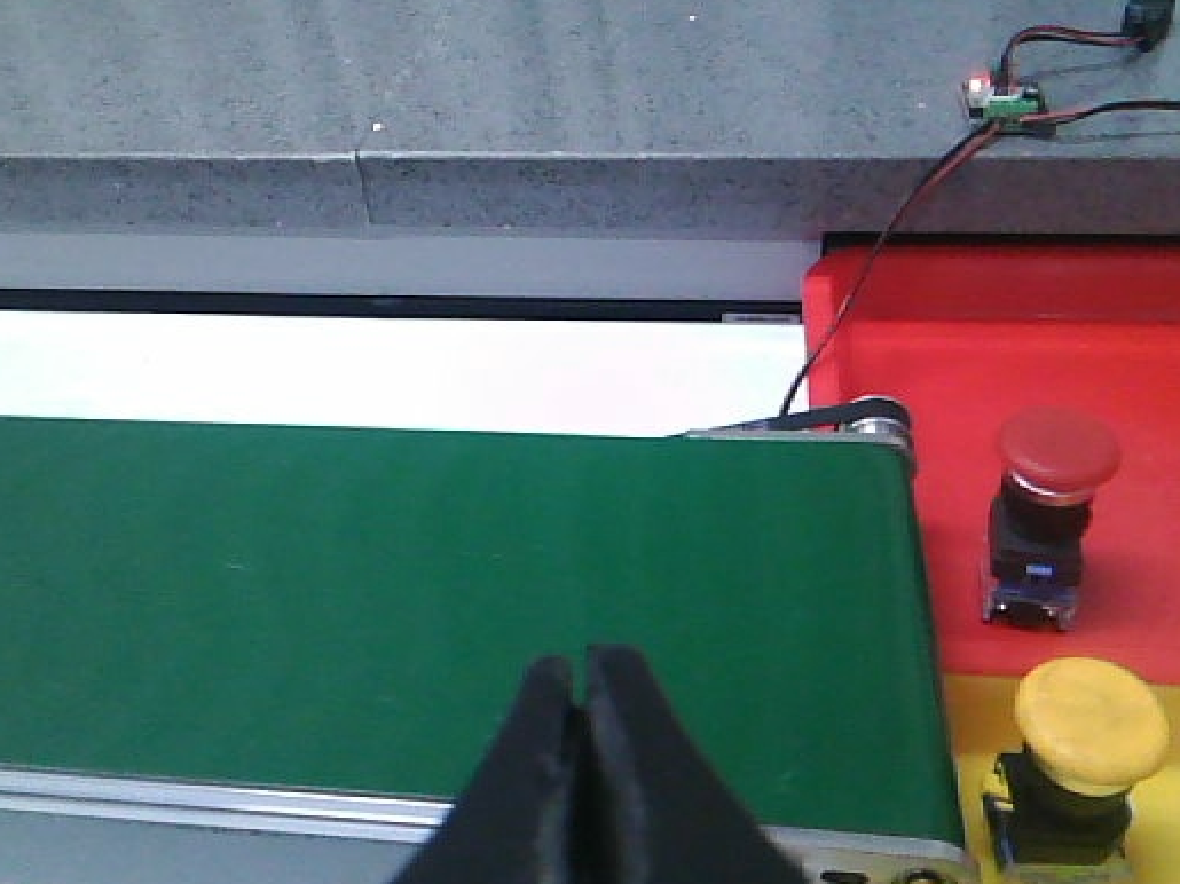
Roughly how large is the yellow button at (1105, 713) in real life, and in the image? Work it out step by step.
Real size ≈ 3.7 cm
Endpoints: (1033, 755), (1148, 689)
Size in the image = √((1148 − 1033)² + (755 − 689)²) = 133 px
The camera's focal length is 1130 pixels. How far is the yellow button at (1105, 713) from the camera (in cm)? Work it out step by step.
Distance from the camera = focal length × real size ÷ size in the image = 1130 × 3.7 ÷ 133 = 31.4 cm
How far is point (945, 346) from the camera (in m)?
0.543
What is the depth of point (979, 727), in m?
0.374
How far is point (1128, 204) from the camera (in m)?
0.497
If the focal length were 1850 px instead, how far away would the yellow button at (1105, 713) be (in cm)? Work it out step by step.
Distance from the camera = focal length × real size ÷ size in the image = 1850 × 3.7 ÷ 133 = 51.5 cm
